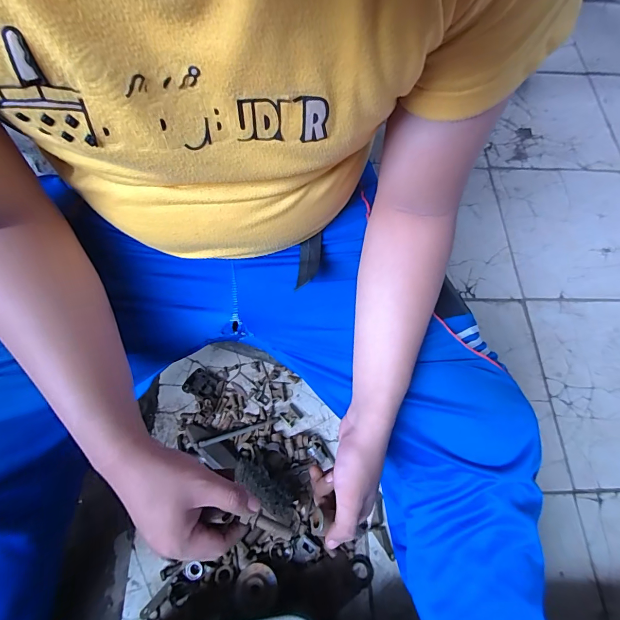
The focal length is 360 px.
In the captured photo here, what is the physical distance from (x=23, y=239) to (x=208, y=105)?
215mm

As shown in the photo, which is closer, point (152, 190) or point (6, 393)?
point (152, 190)

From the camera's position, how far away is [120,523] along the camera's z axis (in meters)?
0.620

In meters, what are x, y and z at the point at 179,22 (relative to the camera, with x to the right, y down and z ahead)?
(-0.069, -0.151, 0.195)

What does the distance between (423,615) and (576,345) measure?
64.9 cm

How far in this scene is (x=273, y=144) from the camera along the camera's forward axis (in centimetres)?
27.6

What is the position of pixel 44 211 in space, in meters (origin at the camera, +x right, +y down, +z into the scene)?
(-0.250, -0.092, 0.347)

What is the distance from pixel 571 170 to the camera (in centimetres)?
98.9

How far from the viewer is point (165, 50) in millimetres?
209

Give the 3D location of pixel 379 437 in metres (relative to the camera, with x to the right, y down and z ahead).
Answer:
(0.071, 0.131, 0.370)

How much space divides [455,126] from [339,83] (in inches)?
4.66

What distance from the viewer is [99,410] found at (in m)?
0.321

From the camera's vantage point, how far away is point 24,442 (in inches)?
16.40

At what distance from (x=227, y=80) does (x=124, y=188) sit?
0.162 metres

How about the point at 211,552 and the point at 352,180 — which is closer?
the point at 211,552

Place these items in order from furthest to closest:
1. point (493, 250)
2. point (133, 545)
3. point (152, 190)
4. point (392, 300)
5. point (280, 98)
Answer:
1. point (493, 250)
2. point (133, 545)
3. point (392, 300)
4. point (152, 190)
5. point (280, 98)

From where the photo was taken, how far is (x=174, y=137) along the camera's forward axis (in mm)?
252

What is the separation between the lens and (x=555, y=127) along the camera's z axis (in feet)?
3.430

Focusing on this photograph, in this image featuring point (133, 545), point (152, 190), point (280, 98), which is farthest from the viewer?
point (133, 545)

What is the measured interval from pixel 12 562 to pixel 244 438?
1.117 ft

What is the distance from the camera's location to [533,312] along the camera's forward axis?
0.826 m

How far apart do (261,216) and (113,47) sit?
17.3 centimetres
